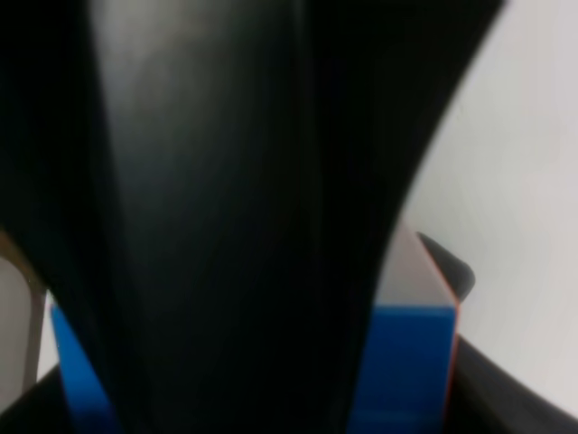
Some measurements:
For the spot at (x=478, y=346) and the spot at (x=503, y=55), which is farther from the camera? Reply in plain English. Seen from the camera, of the spot at (x=478, y=346) and the spot at (x=503, y=55) the further one is the spot at (x=503, y=55).
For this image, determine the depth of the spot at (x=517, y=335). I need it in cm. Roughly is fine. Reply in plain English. The photo places the spot at (x=517, y=335) at a depth of 37 cm.
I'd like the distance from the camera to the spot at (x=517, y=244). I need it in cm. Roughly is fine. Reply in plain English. The spot at (x=517, y=244) sits 39 cm from the camera.
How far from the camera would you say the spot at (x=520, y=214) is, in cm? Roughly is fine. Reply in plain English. The spot at (x=520, y=214) has a depth from the camera of 40 cm.
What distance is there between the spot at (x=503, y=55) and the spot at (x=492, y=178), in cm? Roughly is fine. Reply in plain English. Between the spot at (x=503, y=55) and the spot at (x=492, y=178), the distance is 11 cm.
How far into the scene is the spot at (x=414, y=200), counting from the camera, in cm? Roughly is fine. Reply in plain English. The range from the camera to the spot at (x=414, y=200) is 40 cm.
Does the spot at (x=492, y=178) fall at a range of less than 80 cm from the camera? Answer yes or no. Yes
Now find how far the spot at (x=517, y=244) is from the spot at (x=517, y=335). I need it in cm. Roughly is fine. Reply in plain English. A string stretched from the spot at (x=517, y=335) to the spot at (x=517, y=244) would measure 6 cm.
